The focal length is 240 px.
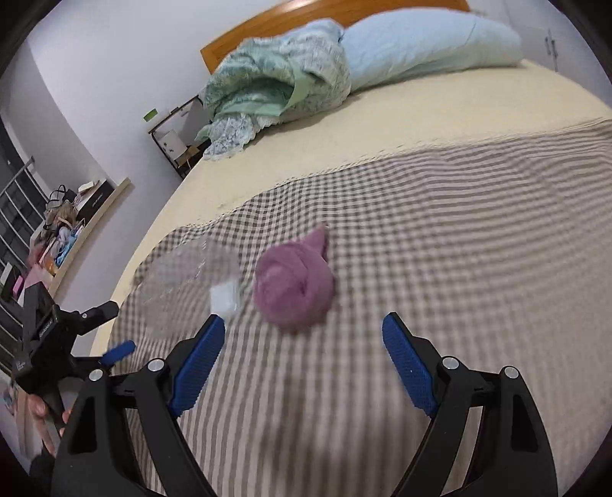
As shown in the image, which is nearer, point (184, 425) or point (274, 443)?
point (274, 443)

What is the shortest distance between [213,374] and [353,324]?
14.5 cm

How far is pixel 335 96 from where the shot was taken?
22.47 inches

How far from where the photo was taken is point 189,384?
0.239ft

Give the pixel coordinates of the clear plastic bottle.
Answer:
(184,275)

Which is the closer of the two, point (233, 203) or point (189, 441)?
point (189, 441)

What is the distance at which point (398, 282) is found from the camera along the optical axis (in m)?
0.19

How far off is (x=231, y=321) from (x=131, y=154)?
4.856 ft

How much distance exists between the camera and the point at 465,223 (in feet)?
0.62

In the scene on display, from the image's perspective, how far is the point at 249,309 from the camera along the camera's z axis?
0.770 feet

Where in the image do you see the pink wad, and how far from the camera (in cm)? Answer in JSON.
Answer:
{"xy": [293, 291], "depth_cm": 19.5}

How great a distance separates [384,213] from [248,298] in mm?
172

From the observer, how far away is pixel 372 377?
0.482 ft

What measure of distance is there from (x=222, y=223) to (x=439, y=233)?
11.67 inches

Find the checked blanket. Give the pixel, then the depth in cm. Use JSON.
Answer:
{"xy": [440, 229], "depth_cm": 20.0}

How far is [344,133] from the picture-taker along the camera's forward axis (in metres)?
0.44

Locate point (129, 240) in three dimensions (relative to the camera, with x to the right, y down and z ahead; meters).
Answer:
(-0.972, -0.072, 1.053)

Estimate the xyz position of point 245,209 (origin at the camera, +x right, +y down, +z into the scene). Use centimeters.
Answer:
(-9.2, -6.9, 35.8)

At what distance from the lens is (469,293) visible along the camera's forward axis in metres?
0.15

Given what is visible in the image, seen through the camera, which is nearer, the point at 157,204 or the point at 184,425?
the point at 184,425
